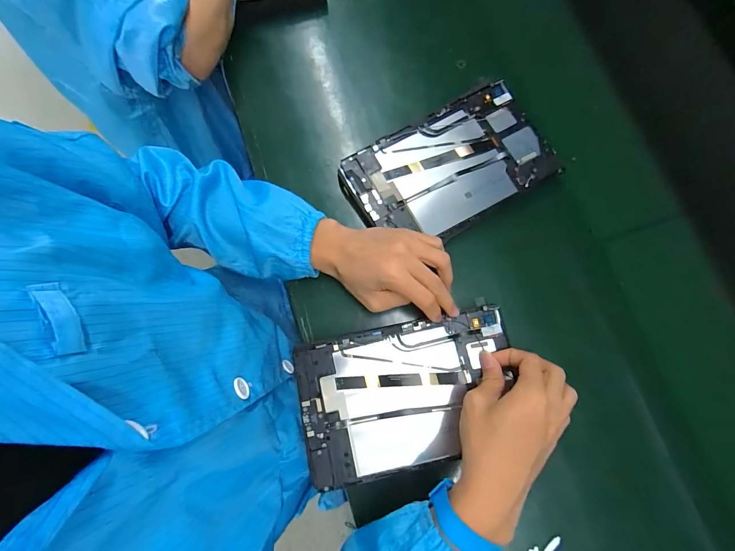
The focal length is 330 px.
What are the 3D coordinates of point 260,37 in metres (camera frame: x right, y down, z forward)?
(-0.163, -0.363, 0.506)

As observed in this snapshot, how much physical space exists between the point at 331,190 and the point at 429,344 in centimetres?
23.6

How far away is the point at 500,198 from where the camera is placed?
1.341ft

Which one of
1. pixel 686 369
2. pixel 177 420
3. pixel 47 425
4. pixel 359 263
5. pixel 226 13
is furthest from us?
pixel 226 13

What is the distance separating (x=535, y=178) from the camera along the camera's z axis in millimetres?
411

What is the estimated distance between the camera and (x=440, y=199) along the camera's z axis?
16.27 inches

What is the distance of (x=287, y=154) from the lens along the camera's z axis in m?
0.46

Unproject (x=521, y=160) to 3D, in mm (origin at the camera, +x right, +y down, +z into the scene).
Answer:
(191, -143, 414)

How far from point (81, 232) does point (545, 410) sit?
385 mm

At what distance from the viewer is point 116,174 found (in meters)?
0.28

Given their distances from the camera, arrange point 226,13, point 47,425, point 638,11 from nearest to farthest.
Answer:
point 47,425
point 226,13
point 638,11

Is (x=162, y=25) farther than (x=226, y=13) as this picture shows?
No

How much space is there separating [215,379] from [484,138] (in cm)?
40.7

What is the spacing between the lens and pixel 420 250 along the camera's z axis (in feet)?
1.15

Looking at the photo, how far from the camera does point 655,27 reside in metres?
0.72

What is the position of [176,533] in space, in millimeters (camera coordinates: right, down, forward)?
(-116, 156, 201)

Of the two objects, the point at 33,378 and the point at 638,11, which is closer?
the point at 33,378

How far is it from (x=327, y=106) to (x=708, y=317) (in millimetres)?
535

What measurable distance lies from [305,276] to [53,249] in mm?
236

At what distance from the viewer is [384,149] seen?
16.88 inches

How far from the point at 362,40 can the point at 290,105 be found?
0.475ft

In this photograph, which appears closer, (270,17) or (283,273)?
(283,273)

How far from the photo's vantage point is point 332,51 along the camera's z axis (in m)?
0.49
